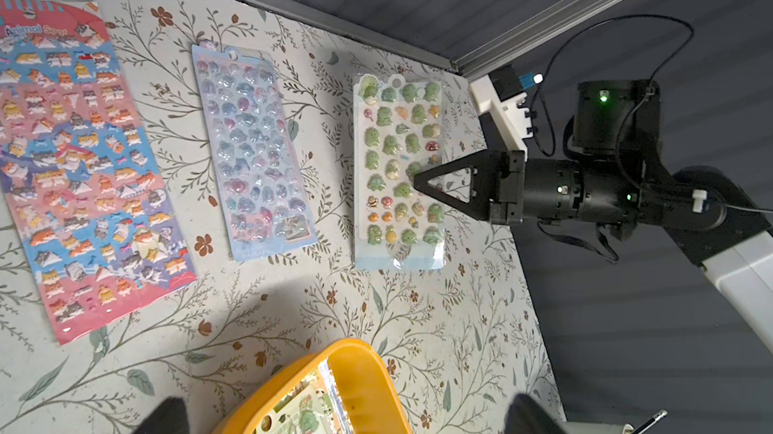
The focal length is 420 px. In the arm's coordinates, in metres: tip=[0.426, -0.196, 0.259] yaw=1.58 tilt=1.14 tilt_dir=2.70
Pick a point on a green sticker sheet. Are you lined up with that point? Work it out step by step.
Green sticker sheet: at (399, 170)
Going straight down, the gripper lands at: (71, 417)
Gap right in the image ~ 0.234 m
Gap up in the image ~ 0.216 m
Image right, in the arm's axes = (cos(yaw), sin(yaw)) = (cos(1.58), sin(1.58)) = (-0.009, 1.000)
Image up, in the arm's axes = (-sin(yaw), cos(yaw)) = (-1.000, -0.009)
Move = gap right * image right + gap up * image up = 0.234 * (-0.009, 1.000) + 0.216 * (-1.000, -0.009) = (-0.218, 0.232) m
Goal = tip + move = (0.426, -0.196) + (-0.218, 0.232) = (0.208, 0.036) m
Length of the move = sqrt((-0.218)**2 + 0.232**2) = 0.318 m
Lined up (within 0.02 m)? 0.318 >= 0.02, so no
